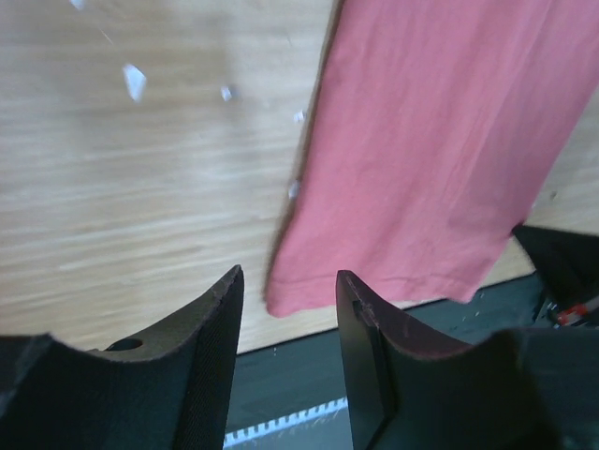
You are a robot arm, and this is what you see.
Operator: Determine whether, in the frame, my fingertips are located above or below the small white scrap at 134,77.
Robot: below
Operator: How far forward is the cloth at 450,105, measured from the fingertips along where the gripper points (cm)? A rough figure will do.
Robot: 15 cm
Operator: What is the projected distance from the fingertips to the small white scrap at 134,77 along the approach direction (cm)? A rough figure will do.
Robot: 10 cm
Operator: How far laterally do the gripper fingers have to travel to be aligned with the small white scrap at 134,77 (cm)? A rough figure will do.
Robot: 8 cm left
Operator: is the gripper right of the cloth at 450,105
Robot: nope
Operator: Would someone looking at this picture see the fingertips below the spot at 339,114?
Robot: yep
